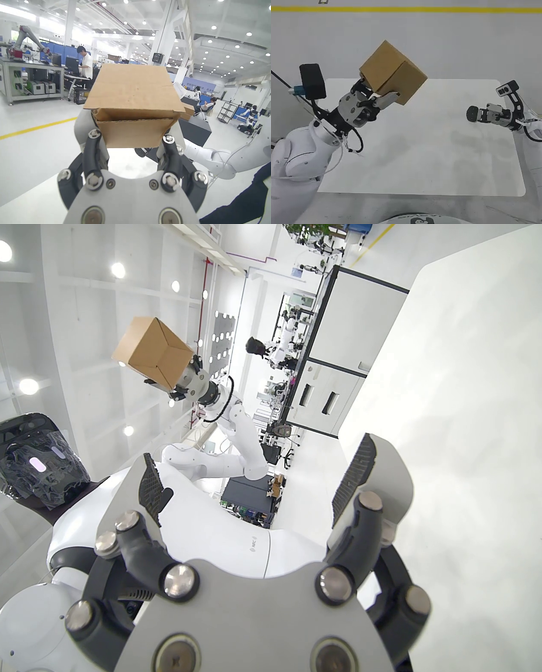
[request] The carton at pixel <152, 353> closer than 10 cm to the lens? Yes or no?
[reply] no
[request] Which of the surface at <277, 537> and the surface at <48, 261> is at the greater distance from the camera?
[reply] the surface at <48, 261>
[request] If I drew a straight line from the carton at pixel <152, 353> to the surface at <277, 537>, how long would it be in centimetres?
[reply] 47.2 cm
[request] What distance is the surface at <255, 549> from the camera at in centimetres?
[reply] 46.6 cm
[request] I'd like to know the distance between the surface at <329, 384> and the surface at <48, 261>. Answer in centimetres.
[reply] 392.2 cm
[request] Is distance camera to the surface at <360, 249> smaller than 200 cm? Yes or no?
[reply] no
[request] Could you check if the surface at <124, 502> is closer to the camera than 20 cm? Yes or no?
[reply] yes
